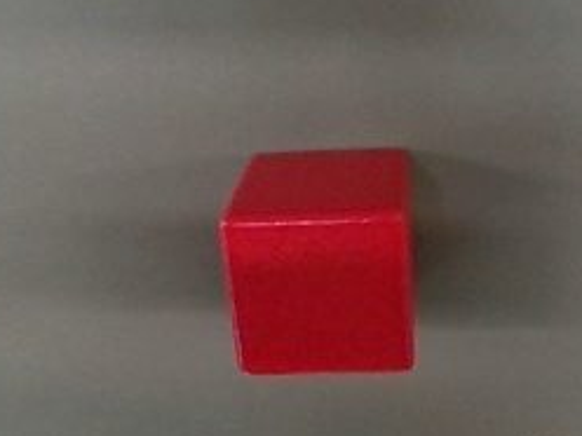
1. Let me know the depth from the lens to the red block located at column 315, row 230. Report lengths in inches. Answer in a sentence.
The red block located at column 315, row 230 is at a depth of 9.4in.
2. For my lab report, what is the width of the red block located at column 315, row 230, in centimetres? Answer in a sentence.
The red block located at column 315, row 230 is approximately 4.9cm in width.
